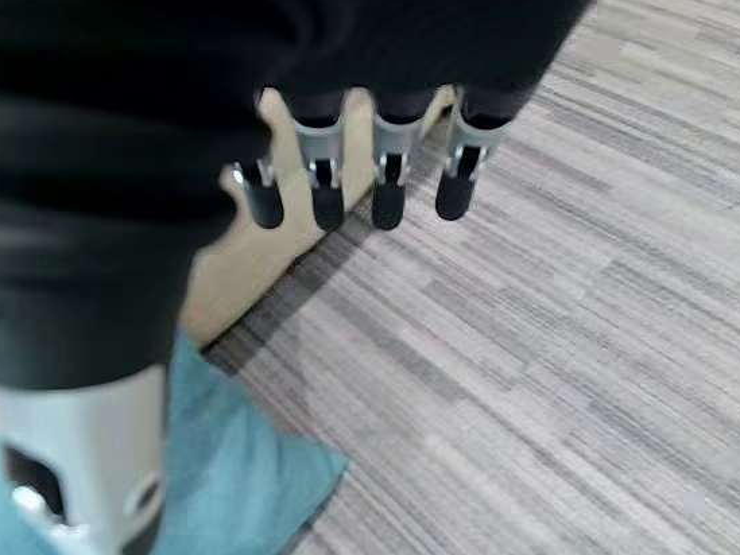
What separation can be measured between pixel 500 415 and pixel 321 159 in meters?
0.509

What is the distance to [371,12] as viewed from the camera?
6.5 cm

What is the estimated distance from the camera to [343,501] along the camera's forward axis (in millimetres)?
538

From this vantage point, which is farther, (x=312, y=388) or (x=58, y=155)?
(x=312, y=388)

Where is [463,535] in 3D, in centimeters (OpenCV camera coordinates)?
(11.2, 31.1, 50.3)

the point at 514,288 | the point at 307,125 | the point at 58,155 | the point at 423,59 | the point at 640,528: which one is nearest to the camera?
the point at 58,155

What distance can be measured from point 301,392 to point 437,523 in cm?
25.1

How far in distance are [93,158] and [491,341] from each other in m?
0.623

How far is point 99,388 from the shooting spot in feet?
0.203

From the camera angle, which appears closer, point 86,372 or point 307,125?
point 86,372

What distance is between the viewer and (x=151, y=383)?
0.069 meters

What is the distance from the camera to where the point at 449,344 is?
0.631 metres

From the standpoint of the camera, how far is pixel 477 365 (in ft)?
2.000

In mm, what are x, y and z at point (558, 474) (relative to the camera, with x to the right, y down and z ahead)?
(234, 246, 525)

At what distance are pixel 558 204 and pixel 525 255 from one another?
0.122 meters

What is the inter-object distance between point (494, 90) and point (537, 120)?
0.854 meters

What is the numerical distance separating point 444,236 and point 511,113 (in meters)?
0.631

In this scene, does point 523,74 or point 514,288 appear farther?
point 514,288

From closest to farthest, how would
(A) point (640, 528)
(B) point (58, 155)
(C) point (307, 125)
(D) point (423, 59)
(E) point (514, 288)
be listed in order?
(B) point (58, 155), (D) point (423, 59), (C) point (307, 125), (A) point (640, 528), (E) point (514, 288)

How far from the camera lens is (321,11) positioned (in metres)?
0.060

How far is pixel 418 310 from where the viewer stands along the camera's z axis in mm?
667

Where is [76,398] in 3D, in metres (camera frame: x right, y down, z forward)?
(-0.043, 0.018, 0.060)

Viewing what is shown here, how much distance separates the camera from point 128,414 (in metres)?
0.066
